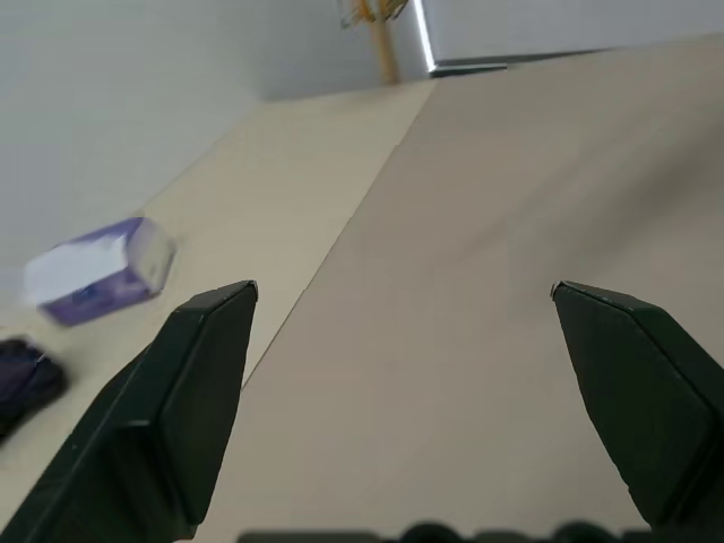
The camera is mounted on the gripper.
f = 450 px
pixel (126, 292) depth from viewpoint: 0.472 meters
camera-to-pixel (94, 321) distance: 0.492 meters
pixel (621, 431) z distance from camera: 0.078 meters
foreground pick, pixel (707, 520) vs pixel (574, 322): Pixel (707, 520)
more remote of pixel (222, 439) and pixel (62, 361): Pixel (62, 361)
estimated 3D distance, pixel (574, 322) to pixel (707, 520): 0.041 meters
